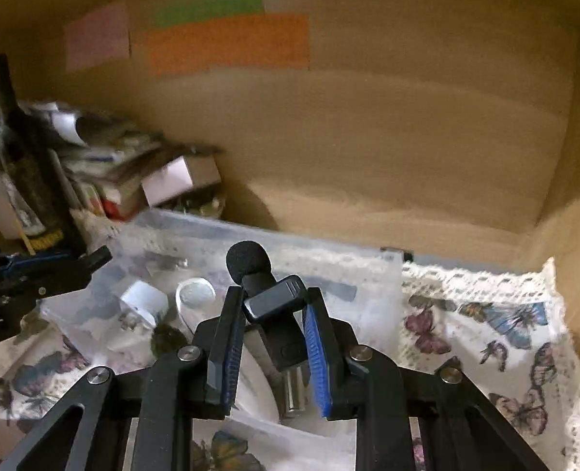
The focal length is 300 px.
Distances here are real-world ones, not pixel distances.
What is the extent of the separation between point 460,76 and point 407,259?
0.214 meters

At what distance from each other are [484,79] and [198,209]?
358 mm

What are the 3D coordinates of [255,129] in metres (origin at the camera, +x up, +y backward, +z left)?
(0.125, -0.336, 0.040)

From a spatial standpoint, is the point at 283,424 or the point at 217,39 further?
the point at 217,39

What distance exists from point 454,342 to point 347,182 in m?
0.216

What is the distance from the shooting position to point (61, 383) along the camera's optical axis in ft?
0.621

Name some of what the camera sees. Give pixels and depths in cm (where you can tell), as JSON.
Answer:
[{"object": "lace-edged cloth", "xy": [497, 339]}, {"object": "dark wine bottle", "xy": [23, 156], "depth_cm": 22.1}]

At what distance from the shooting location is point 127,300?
0.778 ft

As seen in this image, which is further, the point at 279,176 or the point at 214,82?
the point at 279,176

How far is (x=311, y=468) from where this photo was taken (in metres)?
0.162

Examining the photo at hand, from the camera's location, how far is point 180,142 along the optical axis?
1.210 feet

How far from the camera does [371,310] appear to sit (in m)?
0.282

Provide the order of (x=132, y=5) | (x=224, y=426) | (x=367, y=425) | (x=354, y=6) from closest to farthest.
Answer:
(x=367, y=425)
(x=224, y=426)
(x=354, y=6)
(x=132, y=5)

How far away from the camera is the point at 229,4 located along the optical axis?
0.248m

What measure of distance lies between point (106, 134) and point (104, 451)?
389mm

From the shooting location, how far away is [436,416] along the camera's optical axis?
0.058m

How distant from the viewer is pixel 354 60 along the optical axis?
0.263 m

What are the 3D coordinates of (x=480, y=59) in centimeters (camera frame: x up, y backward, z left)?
(17.7, -22.1, -20.0)
